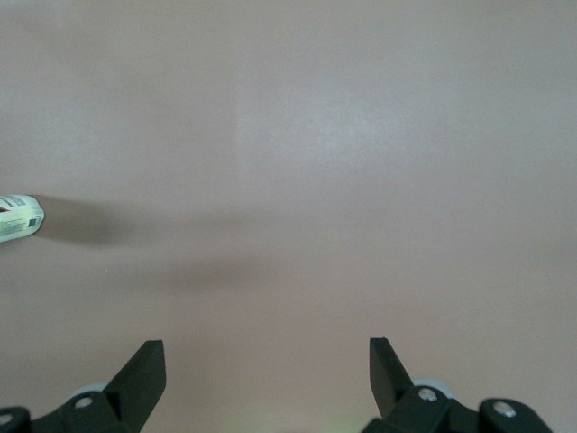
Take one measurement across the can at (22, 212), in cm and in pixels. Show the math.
Real span ≈ 7.0 cm
Opposite edges: (22, 195), (22, 237)
Span in the image = 237 − 195 = 42 px
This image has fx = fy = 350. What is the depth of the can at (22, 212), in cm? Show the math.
Distance from the camera = focal length × real span / span in the image = 350 × 7.0 / 42 = 58.3 cm
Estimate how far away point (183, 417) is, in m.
0.68
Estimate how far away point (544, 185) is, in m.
0.63
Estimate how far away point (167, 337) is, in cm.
64.9
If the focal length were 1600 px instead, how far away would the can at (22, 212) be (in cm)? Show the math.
Distance from the camera = focal length × real span / span in the image = 1600 × 7.0 / 42 = 266.7 cm
